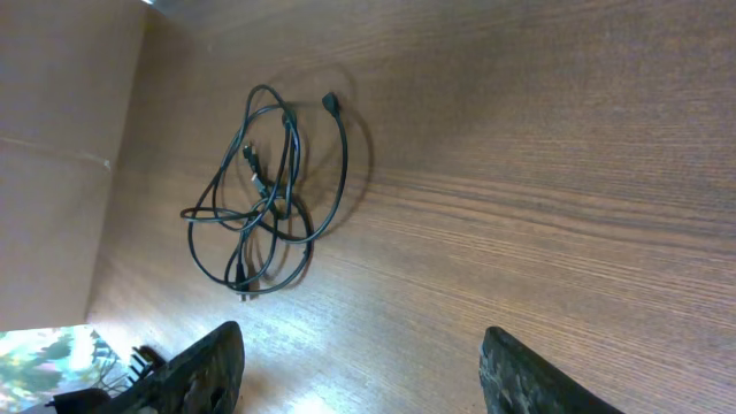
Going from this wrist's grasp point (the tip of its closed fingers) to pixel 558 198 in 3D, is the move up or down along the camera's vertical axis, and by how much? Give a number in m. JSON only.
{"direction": "up", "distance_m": 0.041}

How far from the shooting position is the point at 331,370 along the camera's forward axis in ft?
1.315

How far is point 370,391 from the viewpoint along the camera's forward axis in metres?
0.367

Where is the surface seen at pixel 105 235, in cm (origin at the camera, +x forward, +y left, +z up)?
(90.3, 63.3, -7.0)

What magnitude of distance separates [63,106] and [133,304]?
47.9cm

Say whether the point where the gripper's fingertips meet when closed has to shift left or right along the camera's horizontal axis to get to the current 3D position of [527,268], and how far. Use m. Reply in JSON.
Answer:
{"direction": "right", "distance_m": 0.128}

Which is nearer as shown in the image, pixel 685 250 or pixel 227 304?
pixel 685 250

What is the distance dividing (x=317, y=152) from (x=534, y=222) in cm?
26.9

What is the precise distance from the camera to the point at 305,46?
20.15 inches

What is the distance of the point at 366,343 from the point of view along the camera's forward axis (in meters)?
0.378

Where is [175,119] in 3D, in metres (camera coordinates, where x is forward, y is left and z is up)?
(0.742, 0.378, 0.175)

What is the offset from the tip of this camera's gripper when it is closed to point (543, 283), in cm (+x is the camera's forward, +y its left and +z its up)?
(18.9, -13.6, -2.4)

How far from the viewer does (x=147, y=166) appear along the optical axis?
0.796 metres

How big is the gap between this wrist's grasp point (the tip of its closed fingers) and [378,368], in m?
0.297

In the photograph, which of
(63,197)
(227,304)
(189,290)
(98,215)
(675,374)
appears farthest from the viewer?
(98,215)

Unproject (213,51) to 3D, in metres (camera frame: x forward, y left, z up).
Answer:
(0.684, 0.279, 0.287)

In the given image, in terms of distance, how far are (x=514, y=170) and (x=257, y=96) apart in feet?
1.349

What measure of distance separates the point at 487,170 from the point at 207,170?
0.481 metres

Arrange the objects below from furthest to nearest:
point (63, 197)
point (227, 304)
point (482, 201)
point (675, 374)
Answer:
point (63, 197), point (227, 304), point (482, 201), point (675, 374)

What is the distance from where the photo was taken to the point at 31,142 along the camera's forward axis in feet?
2.614

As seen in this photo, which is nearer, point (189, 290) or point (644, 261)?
point (644, 261)

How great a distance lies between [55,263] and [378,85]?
0.892 meters

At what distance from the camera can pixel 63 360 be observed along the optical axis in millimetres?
2164

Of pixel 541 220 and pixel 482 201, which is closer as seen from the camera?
pixel 541 220

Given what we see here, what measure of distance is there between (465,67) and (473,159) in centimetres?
9.1

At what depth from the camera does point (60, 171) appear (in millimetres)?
838

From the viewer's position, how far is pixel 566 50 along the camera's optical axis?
0.297m
